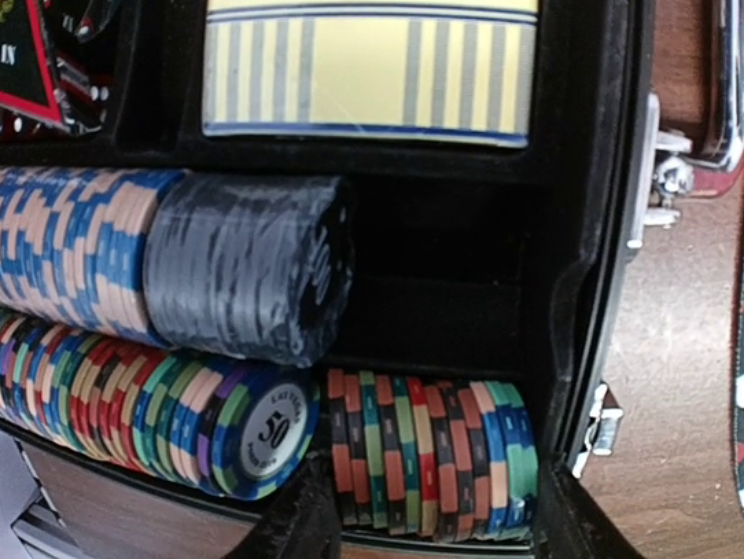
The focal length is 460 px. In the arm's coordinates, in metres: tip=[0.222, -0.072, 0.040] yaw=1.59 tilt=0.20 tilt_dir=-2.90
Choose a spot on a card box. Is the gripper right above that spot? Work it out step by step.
Card box: pixel (371, 24)
Going straight down, the gripper lands at: (436, 479)
Offset right in the image: about -0.012 m
Offset up in the image: about 0.094 m
Image right, in the arm's axes = (cos(yaw), sin(yaw)) = (cos(1.59), sin(1.59)) = (-0.019, 1.000)
Image up, in the arm's axes = (-sin(yaw), cos(yaw)) = (-1.000, -0.019)
Move = offset right * image right + offset up * image up = -0.012 * (-0.019, 1.000) + 0.094 * (-1.000, -0.019) = (-0.094, -0.014) m
Goal = tip + move = (0.222, -0.072) + (-0.094, -0.014) = (0.128, -0.086) m
Length of the move = sqrt((-0.094)^2 + (-0.014)^2) = 0.095 m
Lined up (within 0.02 m)? 0.095 >= 0.02, so no
